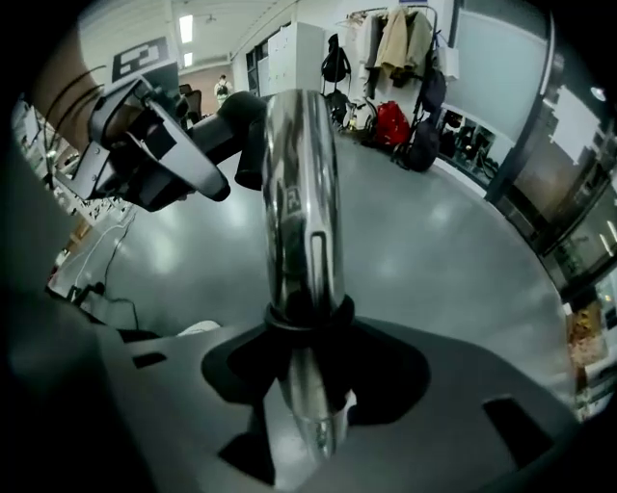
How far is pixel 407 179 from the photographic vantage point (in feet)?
2.932

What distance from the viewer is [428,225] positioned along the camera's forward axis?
0.608 metres

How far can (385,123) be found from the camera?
923 millimetres

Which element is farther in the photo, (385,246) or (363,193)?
(363,193)

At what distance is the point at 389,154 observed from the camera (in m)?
1.185

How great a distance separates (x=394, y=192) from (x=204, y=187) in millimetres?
920

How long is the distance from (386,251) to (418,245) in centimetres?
17.4

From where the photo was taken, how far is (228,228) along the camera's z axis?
0.562m

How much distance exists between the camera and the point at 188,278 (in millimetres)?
421

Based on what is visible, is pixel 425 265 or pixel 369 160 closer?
pixel 425 265

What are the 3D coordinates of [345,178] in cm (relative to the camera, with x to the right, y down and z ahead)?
(19.2, -40.9, 82.2)

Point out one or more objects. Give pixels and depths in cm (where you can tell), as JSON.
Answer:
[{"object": "wand", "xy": [301, 213]}, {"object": "red bag", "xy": [390, 124], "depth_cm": 90.5}]

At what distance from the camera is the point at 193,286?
0.406m

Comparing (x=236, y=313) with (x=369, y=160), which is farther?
(x=369, y=160)

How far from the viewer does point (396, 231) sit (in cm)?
57.2

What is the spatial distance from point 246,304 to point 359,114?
1.784 metres

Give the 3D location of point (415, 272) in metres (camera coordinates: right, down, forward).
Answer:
(0.361, 0.096, 0.454)

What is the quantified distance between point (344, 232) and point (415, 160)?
1.043m
